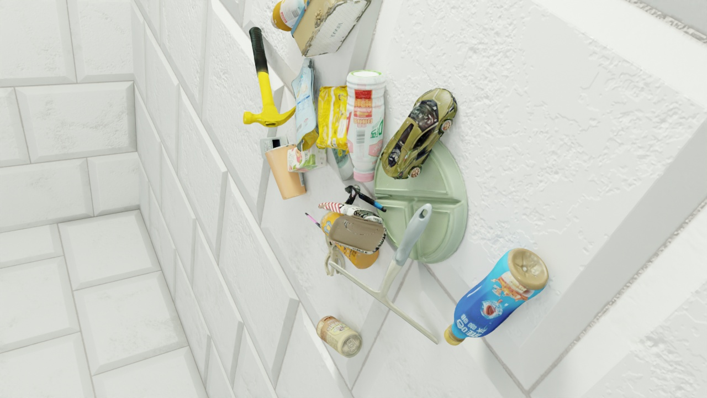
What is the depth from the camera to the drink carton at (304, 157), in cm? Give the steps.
Edges: (287, 158), (326, 158)
True size across the line of sight ≈ 8.9 cm
Apparent size = 326 - 287 = 39 px
Focal length ≈ 510 px
Depth = focal length * true size / apparent size = 510 * 8.9 / 39 = 116.4 cm
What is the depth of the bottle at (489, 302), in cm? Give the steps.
Edges: (444, 337), (540, 258)
True size across the line of sight ≈ 17.8 cm
Apparent size = sqrt((540 - 444)^2 + (337 - 258)^2) = 124 px
Depth = focal length * true size / apparent size = 510 * 17.8 / 124 = 73.2 cm
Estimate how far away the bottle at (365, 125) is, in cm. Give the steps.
Edges: (365, 70), (365, 182)
True size across the line of sight ≈ 20.1 cm
Apparent size = 182 - 70 = 112 px
Depth = focal length * true size / apparent size = 510 * 20.1 / 112 = 91.5 cm
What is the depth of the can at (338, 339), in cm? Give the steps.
Edges: (318, 322), (359, 350)
True size across the line of sight ≈ 11.4 cm
Apparent size = sqrt((359 - 318)^2 + (350 - 322)^2) = 50 px
Depth = focal length * true size / apparent size = 510 * 11.4 / 50 = 116.3 cm
